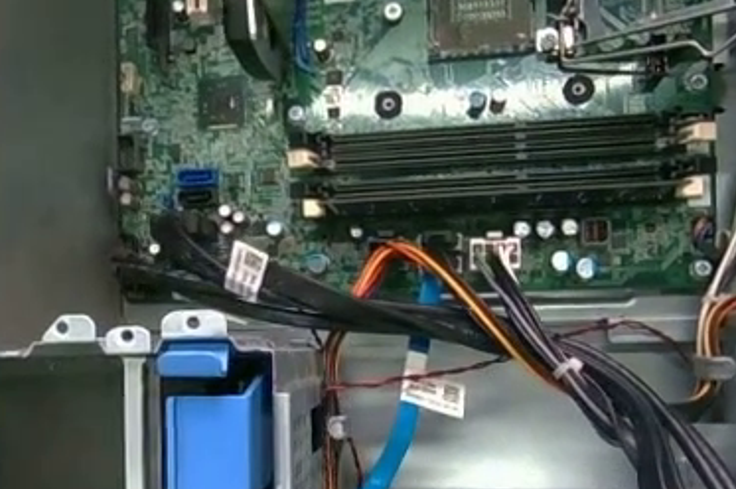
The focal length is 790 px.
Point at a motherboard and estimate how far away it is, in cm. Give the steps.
Pixel: (452, 56)
Opposite edges: (121, 77), (719, 77)
Apparent size = 719 - 121 = 598 px
Real size ~ 24.5 cm
Depth = focal length * real size / apparent size = 790 * 24.5 / 598 = 32.4 cm
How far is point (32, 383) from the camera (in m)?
0.28
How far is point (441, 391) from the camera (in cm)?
28.4
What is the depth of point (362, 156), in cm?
32.3
